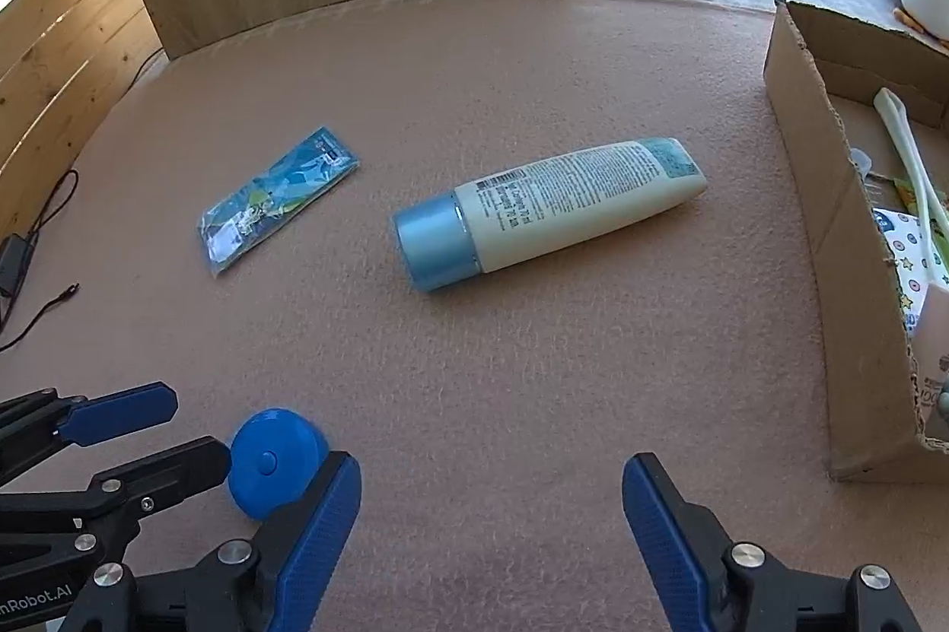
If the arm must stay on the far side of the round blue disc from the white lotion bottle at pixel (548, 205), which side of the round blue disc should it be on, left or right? left
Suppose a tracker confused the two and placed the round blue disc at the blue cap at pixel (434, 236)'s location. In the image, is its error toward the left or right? right
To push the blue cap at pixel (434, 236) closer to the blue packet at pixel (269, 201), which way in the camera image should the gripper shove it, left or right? left
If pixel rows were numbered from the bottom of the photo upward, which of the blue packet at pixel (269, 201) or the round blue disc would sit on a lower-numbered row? the round blue disc
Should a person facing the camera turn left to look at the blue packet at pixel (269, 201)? no
